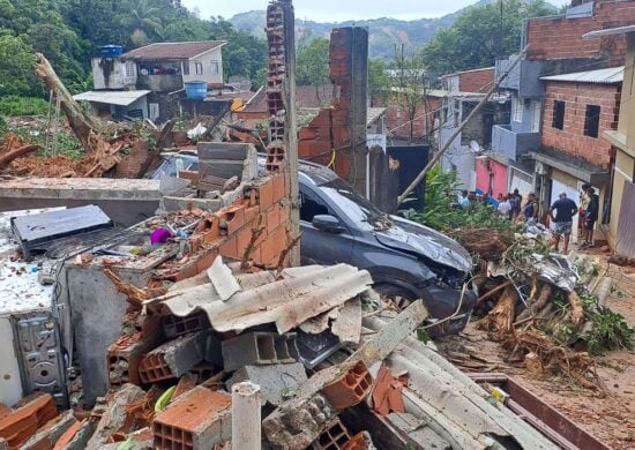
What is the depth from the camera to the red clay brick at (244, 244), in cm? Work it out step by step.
Opposite edges: (249, 227), (238, 258)
Real size across the line of sight ~ 26.4 cm
Apparent size = sqrt((249 - 238)**2 + (258 - 227)**2) = 33 px
Focal length ~ 640 px
Distance from the camera = focal length * real size / apparent size = 640 * 26.4 / 33 = 512.0 cm
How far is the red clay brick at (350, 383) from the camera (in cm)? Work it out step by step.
Opposite edges: (329, 403), (369, 372)
Real size across the line of sight ~ 24.2 cm
Apparent size = sqrt((369 - 329)**2 + (403 - 372)**2) = 51 px
Distance from the camera = focal length * real size / apparent size = 640 * 24.2 / 51 = 303.7 cm
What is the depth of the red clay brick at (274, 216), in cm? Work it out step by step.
Opposite edges: (276, 204), (269, 232)
Real size across the line of sight ~ 27.4 cm
Apparent size = sqrt((276 - 269)**2 + (232 - 204)**2) = 29 px
Distance from the camera = focal length * real size / apparent size = 640 * 27.4 / 29 = 604.7 cm
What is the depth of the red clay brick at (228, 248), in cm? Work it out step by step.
Opposite edges: (228, 238), (228, 257)
Real size across the line of sight ~ 14.7 cm
Apparent size = 257 - 238 = 19 px
Distance from the camera = focal length * real size / apparent size = 640 * 14.7 / 19 = 495.2 cm
